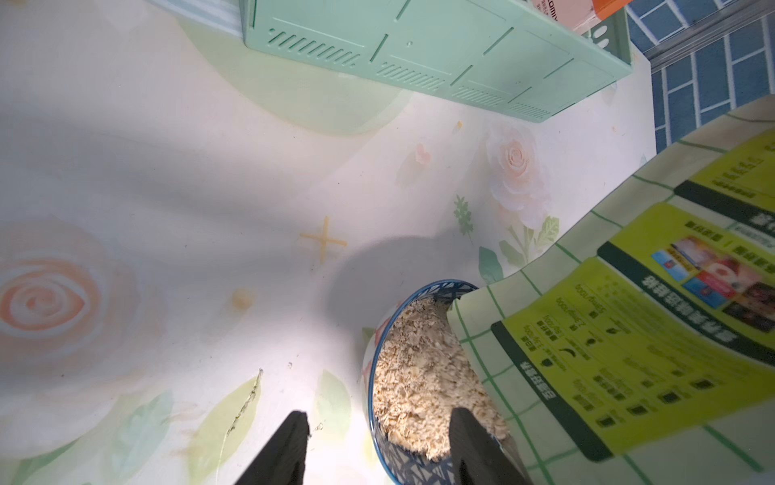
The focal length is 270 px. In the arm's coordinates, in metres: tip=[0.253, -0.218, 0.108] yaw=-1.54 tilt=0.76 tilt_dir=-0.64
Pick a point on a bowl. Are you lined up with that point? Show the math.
Bowl: pixel (410, 470)
Going straight down, the gripper lands at: (303, 355)
Error right in the picture ≈ 0.065 m
Error up in the picture ≈ -0.072 m
Picture right, in the arm's axes = (cos(yaw), sin(yaw)) = (cos(-1.54), sin(-1.54)) = (0.031, -1.000)
Picture up, in the arm's axes = (-sin(yaw), cos(yaw)) = (1.000, 0.031)
Move = error right * picture right + error up * picture up = 0.065 * (0.031, -1.000) + (-0.072) * (1.000, 0.031) = (-0.070, -0.067) m
Target = tip + move = (0.253, -0.218) + (-0.070, -0.067) = (0.183, -0.285) m
Distance to move = sqrt((-0.070)^2 + (-0.067)^2) = 0.097 m
Lined up (within 0.02 m)? 0.097 >= 0.02, so no
